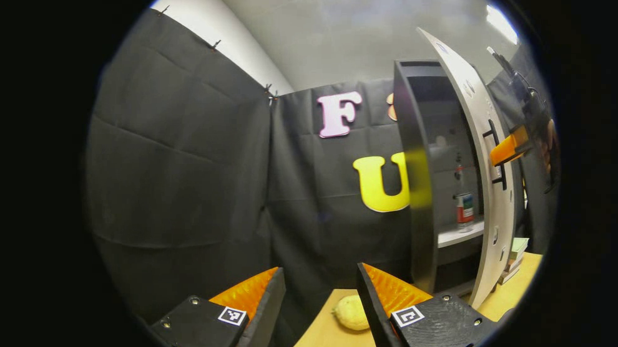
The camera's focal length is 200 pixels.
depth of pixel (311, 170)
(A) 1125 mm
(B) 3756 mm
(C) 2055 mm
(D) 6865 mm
A
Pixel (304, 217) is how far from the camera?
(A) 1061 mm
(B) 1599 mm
A
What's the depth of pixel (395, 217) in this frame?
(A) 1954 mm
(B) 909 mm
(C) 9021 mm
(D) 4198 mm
B
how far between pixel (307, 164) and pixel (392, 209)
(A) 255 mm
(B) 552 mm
B
